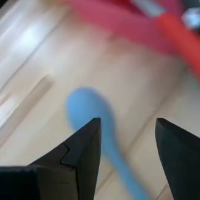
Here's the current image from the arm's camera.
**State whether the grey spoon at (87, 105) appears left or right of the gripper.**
Left, I think.

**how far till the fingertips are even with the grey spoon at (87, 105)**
I'd say 14.1 cm.

